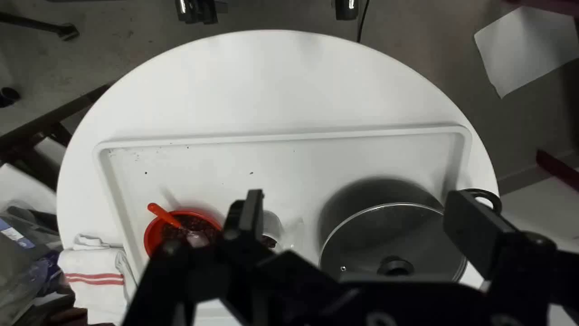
Q1. quick check: the spoon located at (163,214) or the spot at (345,35) closer to cam?
a) the spoon located at (163,214)
b) the spot at (345,35)
A1. a

Q2. How far off is the spoon located at (163,214) from the spot at (330,149)?
a) 6.8 inches
b) 12.8 inches
A2. b

Q3. Would you say the spot at (343,131) or the spot at (48,103) is farther from the camera?
a) the spot at (343,131)
b) the spot at (48,103)
A3. b

Q4. Work out which of the spot at (80,47) and the spot at (560,288) is closer to the camera.
a) the spot at (560,288)
b) the spot at (80,47)
A4. a

